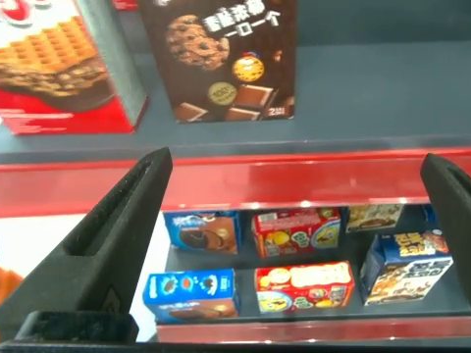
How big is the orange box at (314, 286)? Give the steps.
Physical size ~ 13.9 cm
Opposite edges: (257, 291), (353, 283)
Size in the image = sqrt((353 - 257)**2 + (291 - 283)**2) = 96 px
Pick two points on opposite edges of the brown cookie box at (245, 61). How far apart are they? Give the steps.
Physical size ~ 8.7 cm
Opposite edges: (156, 61), (294, 61)
Size in the image = 294 - 156 = 138 px
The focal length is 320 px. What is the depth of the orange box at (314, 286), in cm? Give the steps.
Depth = focal length * physical size / size in the image = 320 * 13.9 / 96 = 46.3 cm
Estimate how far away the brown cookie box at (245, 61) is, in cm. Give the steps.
Depth = focal length * physical size / size in the image = 320 * 8.7 / 138 = 20.2 cm
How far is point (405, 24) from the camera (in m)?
0.324
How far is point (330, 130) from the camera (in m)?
0.231
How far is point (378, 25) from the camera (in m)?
0.323
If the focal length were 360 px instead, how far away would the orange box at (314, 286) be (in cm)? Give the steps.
Depth = focal length * physical size / size in the image = 360 * 13.9 / 96 = 52.1 cm
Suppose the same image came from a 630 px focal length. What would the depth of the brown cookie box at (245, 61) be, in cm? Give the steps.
Depth = focal length * physical size / size in the image = 630 * 8.7 / 138 = 39.7 cm
